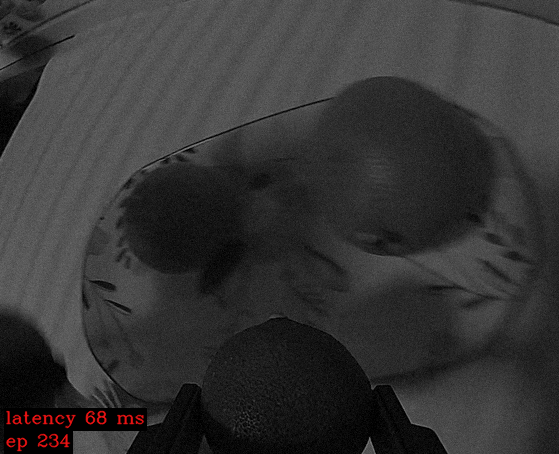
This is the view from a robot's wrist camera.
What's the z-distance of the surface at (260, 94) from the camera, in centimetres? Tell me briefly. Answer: Depth: 27.7 centimeters.
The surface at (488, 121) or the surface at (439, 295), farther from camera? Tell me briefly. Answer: The surface at (488, 121) is farther.
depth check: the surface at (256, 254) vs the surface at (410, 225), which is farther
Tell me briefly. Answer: That's the surface at (256, 254).
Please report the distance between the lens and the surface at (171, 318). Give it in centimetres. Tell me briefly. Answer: 22.6 centimeters.
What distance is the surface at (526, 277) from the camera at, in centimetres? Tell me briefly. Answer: 14.5 centimeters.
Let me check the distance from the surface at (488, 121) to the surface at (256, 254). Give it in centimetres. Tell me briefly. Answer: About 16.9 centimeters.
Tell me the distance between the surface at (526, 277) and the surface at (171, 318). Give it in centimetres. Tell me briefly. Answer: About 20.2 centimeters.
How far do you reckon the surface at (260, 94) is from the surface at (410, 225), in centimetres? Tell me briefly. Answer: Best guess: 18.3 centimeters.
